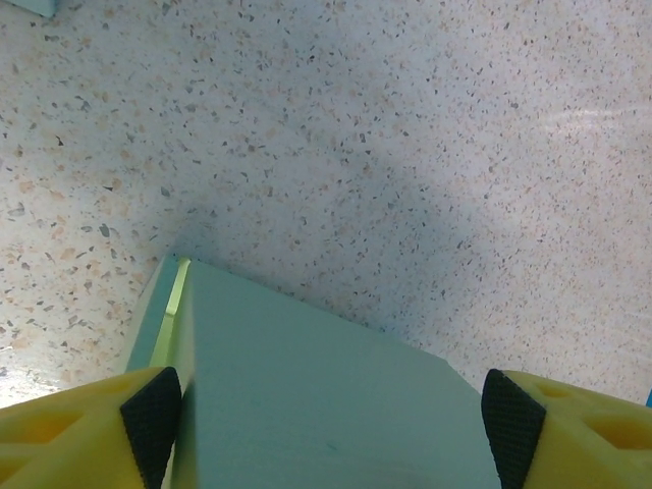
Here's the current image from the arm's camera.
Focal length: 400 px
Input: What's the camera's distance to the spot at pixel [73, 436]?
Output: 6.1 cm
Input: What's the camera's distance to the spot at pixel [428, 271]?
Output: 24.0 cm
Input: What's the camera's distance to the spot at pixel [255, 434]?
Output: 8.4 cm
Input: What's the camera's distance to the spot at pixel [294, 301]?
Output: 18.5 cm
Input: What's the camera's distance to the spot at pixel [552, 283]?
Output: 31.1 cm
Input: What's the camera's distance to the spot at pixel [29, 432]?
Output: 6.7 cm
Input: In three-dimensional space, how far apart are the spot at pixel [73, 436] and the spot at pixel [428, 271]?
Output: 20.6 cm
